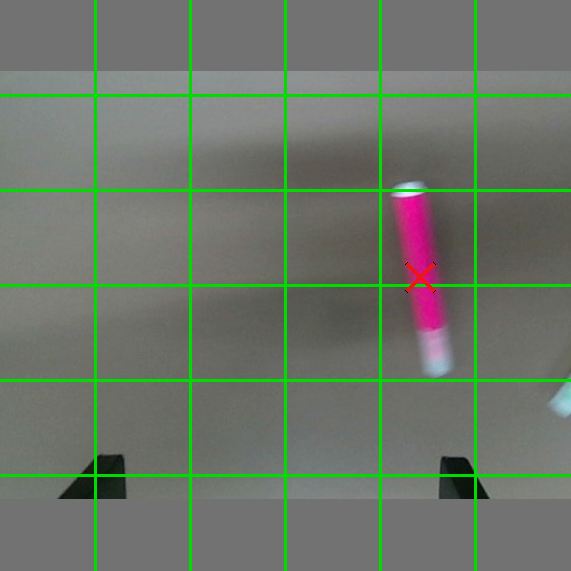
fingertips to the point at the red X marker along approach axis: 18 cm
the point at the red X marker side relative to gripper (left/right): right
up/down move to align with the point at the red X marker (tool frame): 4 cm up
